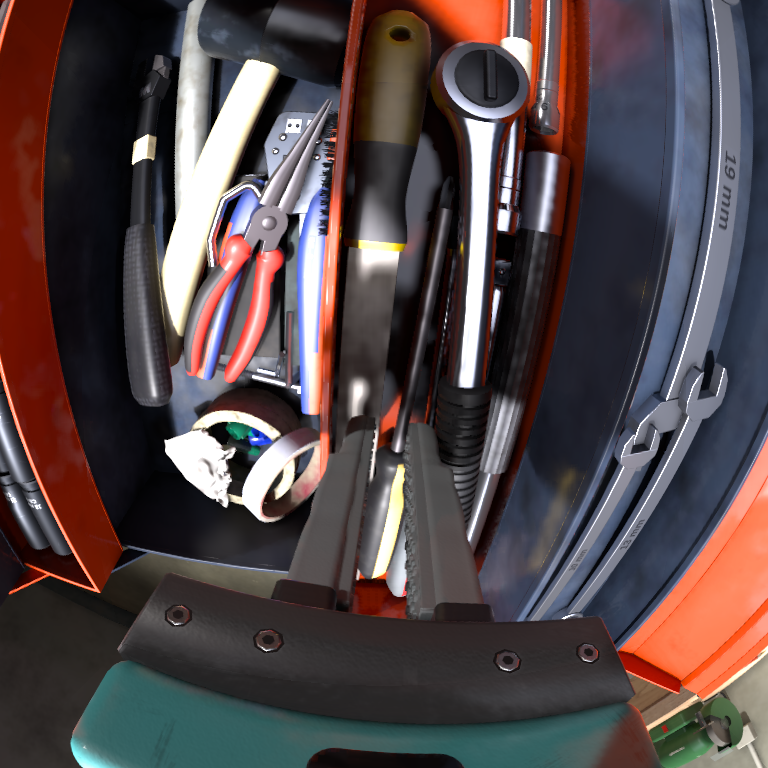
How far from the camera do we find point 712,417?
5.20 inches

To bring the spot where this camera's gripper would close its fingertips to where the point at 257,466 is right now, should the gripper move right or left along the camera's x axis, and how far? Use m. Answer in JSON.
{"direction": "left", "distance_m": 0.087}

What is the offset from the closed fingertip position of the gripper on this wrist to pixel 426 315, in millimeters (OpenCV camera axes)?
(14, -50, -18)

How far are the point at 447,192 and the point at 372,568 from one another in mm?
190

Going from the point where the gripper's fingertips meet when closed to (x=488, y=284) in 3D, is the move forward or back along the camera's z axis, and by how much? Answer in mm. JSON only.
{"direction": "back", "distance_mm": 33}

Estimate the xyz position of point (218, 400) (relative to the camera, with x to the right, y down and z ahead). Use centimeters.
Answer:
(-12.6, 1.3, 27.5)

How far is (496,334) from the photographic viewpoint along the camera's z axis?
0.528 ft

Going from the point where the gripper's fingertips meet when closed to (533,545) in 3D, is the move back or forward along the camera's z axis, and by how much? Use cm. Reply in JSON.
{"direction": "back", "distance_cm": 4.0}

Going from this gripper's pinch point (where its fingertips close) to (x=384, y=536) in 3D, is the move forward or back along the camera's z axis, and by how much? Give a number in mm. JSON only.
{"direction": "forward", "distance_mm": 21}

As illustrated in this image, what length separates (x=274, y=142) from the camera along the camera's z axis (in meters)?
0.186

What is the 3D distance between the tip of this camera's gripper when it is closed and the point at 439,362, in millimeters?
39

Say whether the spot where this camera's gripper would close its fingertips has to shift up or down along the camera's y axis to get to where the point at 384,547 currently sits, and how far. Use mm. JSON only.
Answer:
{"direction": "down", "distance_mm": 64}

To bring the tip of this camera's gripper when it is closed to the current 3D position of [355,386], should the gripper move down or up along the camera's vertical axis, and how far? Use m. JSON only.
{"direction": "up", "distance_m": 0.022}

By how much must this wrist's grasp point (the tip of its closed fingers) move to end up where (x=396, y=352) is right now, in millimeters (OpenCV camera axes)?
(3, -37, 7)

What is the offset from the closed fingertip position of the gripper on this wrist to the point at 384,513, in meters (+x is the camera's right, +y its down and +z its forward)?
(-0.003, 0.040, 0.014)

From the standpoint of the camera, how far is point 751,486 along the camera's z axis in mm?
122

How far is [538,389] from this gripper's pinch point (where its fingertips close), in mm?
71

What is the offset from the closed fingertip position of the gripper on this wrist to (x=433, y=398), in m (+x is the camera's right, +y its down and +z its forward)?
(0.020, -0.017, 0.006)
